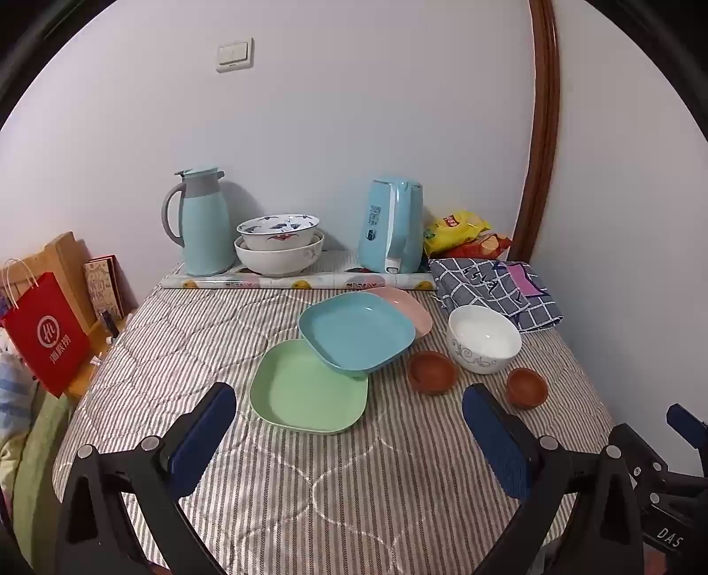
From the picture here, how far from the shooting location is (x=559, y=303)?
0.579 m

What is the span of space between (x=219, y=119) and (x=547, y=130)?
859 mm

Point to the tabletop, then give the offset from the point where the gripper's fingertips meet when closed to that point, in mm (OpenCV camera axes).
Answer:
[310,509], offset (-40, 172, 91)

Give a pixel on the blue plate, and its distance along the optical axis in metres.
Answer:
(356, 334), 0.390 metres

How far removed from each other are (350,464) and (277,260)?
38.0 cm

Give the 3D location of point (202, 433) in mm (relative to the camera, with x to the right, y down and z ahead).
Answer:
(-47, 40, 71)

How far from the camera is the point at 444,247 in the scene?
1.987ft

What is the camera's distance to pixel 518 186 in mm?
630

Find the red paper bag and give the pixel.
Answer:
[42,336]

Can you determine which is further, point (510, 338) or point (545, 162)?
point (545, 162)

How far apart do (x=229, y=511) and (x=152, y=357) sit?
290 mm

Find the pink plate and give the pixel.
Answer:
[409, 308]

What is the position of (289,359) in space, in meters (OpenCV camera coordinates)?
(-0.086, 0.075, 0.379)

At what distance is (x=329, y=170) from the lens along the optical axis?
59.3 cm

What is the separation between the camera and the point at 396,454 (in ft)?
0.911

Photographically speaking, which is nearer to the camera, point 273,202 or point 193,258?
point 193,258

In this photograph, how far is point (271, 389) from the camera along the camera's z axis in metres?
0.340

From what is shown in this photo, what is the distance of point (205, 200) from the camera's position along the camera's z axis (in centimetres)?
48.5

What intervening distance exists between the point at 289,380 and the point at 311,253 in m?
0.272

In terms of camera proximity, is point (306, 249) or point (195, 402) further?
point (306, 249)

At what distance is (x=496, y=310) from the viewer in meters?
0.439

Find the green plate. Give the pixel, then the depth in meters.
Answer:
[310, 392], 0.342 meters
